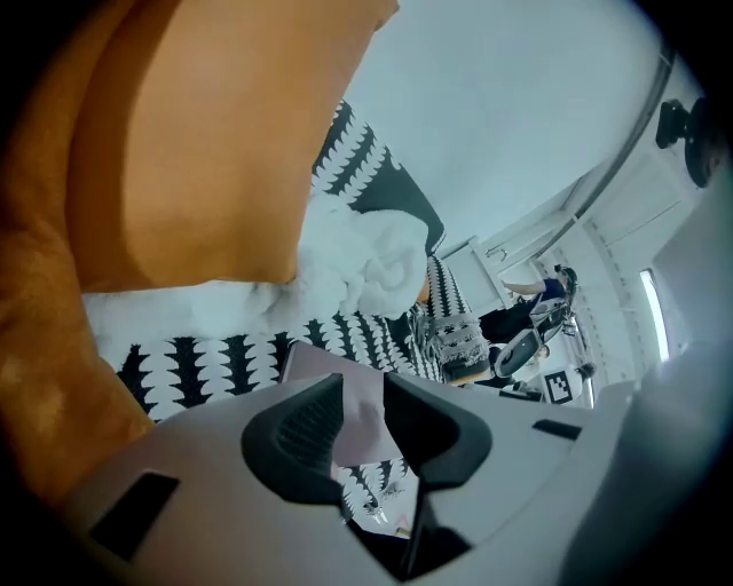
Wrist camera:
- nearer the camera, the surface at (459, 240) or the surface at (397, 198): the surface at (397, 198)
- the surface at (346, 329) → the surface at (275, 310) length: 17.0 cm
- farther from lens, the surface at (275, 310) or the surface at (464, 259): the surface at (464, 259)
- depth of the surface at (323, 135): 11.6 cm
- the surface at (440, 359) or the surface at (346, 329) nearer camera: the surface at (346, 329)
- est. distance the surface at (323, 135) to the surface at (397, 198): 33.6 cm
